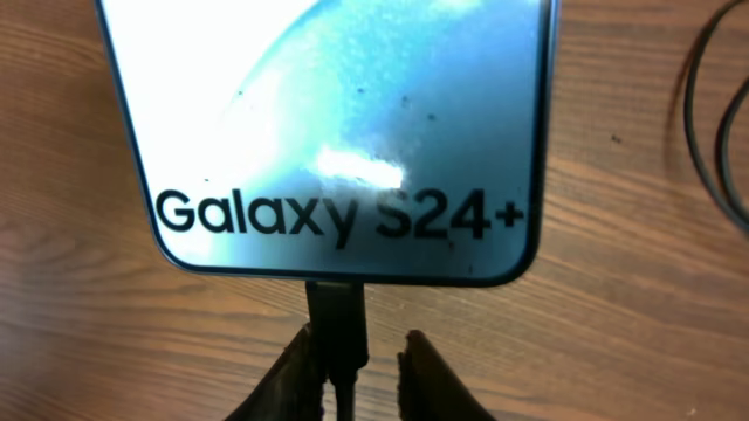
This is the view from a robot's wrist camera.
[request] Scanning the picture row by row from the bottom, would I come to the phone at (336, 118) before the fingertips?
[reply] No.
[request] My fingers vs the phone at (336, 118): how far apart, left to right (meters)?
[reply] Left by 0.006 metres.
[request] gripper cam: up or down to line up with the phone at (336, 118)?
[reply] Up.
